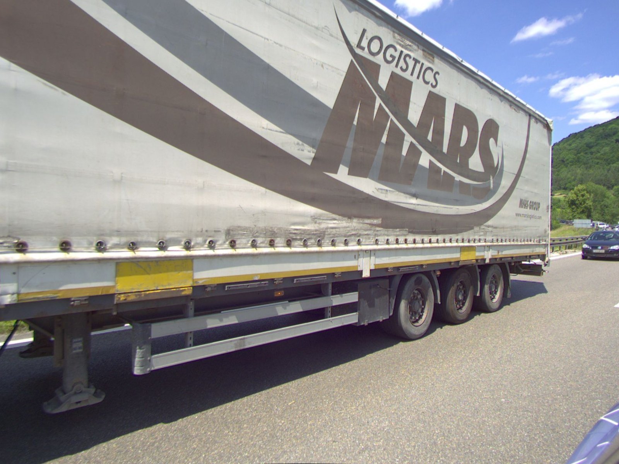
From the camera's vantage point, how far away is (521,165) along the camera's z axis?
7522mm

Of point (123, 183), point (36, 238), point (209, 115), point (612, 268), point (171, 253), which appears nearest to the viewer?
point (36, 238)

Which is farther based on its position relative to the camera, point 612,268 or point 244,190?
point 612,268

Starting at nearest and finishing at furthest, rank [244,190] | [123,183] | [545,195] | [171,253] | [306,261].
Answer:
[123,183] < [171,253] < [244,190] < [306,261] < [545,195]

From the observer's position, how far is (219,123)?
120 inches

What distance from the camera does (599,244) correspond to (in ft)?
63.1

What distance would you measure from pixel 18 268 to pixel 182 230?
1003mm

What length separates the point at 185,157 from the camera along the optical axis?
290 cm

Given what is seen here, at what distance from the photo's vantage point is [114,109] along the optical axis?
2527 millimetres

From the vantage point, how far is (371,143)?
432 cm

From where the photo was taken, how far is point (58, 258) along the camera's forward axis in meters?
2.29

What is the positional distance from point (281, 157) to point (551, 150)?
7.95m

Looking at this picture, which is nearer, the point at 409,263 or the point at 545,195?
the point at 409,263

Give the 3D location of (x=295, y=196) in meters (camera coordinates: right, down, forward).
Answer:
(-0.13, -0.32, 3.62)

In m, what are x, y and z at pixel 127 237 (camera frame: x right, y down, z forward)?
(-1.24, 0.03, 2.60)

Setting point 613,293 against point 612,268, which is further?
point 612,268

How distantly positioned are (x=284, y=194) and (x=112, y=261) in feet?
5.11

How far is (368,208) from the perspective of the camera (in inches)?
171

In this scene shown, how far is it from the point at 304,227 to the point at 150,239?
57.1 inches

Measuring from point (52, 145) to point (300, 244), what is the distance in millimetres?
2089

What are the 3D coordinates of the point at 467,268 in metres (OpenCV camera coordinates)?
(2.53, 0.57, 6.19)

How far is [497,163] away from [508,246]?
1514 mm

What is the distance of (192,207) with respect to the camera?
9.59ft
